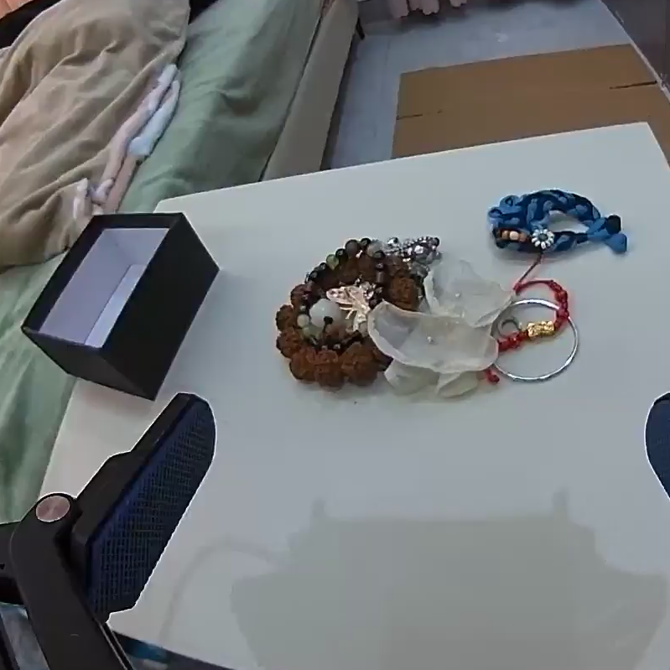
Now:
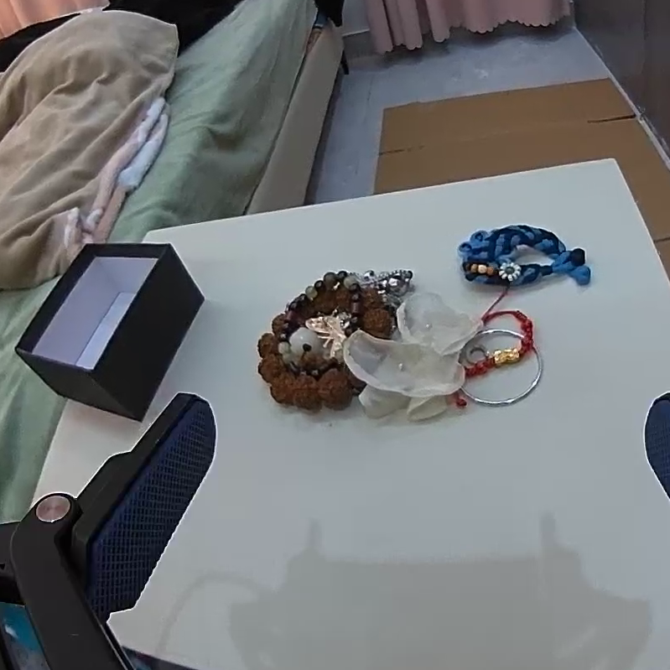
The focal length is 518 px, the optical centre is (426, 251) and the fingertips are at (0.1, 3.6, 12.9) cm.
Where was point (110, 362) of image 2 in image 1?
[120, 339]
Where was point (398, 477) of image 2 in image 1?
[426, 457]
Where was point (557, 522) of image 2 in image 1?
[572, 498]
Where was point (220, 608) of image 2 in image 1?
[228, 586]
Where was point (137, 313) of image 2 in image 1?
[148, 286]
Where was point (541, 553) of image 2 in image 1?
[556, 530]
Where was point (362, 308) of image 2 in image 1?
[387, 278]
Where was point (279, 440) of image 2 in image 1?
[298, 418]
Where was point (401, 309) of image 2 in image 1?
[428, 278]
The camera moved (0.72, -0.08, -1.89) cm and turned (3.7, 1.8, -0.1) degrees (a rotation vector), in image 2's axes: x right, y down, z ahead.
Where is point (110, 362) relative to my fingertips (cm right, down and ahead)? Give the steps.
Same point in image 1: (120, 339)
Lens distortion: too large to triangulate
Depth ≈ 27.9 cm
Right of the camera ≈ -20.1 cm
Down from the camera ≈ 7.0 cm
From the fingertips = (right, down, depth) − fingertips = (-20.1, 7.0, 27.9) − (0.1, 3.6, 12.9) = (-20.2, 3.4, 15.0) cm
Would closing now pinch that exact spot? no
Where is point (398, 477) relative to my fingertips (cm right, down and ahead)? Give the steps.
Same point in image 1: (426, 457)
Lens distortion: too large to triangulate
Depth ≈ 25.7 cm
Right of the camera ≈ -1.5 cm
Down from the camera ≈ 12.0 cm
From the fingertips = (right, down, depth) − fingertips = (-1.5, 12.0, 25.7) − (0.1, 3.6, 12.9) = (-1.6, 8.4, 12.8) cm
Would closing now pinch that exact spot? no
